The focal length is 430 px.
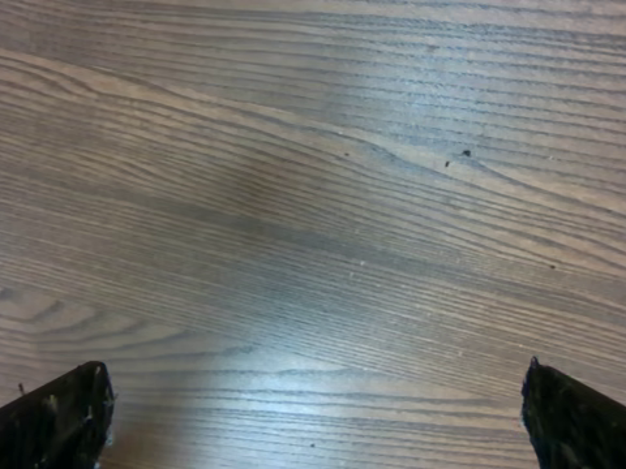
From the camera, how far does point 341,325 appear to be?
0.989 feet

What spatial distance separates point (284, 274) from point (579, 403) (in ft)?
0.759

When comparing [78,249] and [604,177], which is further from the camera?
[78,249]

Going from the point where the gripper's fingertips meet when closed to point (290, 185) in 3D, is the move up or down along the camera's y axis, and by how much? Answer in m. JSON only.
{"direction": "up", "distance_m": 0.066}

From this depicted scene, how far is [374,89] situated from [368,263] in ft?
0.375

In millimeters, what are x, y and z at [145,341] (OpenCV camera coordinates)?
(-122, 79, 312)

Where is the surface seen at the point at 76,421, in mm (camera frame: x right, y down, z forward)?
(-46, 36, 83)

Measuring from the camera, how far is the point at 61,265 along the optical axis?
0.302m

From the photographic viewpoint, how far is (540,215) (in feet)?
0.910

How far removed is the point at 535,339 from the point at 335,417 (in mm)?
156

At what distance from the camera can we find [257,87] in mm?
269

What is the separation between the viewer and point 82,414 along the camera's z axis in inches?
3.32

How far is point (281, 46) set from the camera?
26.3 cm

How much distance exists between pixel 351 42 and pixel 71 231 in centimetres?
22.7

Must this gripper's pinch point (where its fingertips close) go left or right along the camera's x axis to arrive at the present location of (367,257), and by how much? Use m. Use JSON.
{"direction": "right", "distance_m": 0.036}

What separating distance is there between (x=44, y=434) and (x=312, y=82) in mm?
237

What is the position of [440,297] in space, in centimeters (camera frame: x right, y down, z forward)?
(8.9, 4.4, 29.3)

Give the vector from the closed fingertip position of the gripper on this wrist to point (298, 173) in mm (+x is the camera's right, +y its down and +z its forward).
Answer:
(-11, -74, 185)

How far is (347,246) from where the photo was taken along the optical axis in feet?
0.948

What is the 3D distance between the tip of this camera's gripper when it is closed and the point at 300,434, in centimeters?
25.8

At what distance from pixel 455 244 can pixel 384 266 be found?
0.051 m

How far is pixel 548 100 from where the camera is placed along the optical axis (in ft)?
0.858

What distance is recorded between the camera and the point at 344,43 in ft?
0.856

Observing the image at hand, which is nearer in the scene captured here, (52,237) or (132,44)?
(132,44)
